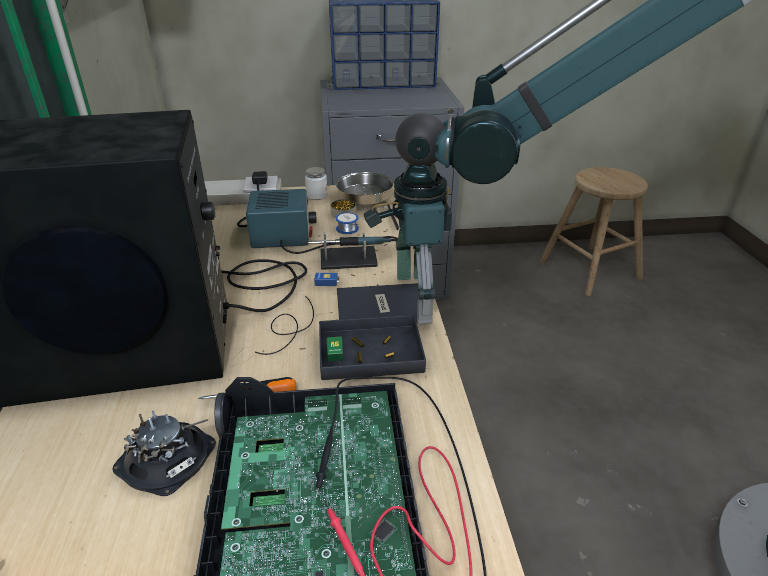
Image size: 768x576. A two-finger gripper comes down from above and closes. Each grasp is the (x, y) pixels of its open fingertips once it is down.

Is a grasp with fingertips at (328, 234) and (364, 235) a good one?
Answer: No

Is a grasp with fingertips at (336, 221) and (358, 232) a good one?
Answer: Yes

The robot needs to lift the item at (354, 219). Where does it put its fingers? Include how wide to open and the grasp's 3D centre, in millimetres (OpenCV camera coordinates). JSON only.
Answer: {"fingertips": [[332, 227], [361, 226]], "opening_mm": 69, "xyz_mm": [-86, -144, 1326]}

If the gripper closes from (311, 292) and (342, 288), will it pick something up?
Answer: No

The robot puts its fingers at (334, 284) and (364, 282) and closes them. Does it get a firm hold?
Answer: No

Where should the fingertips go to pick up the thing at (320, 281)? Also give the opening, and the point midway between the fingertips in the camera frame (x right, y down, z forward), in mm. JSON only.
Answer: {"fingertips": [[311, 281], [341, 279]], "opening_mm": 61, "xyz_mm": [-116, -15, 1138]}

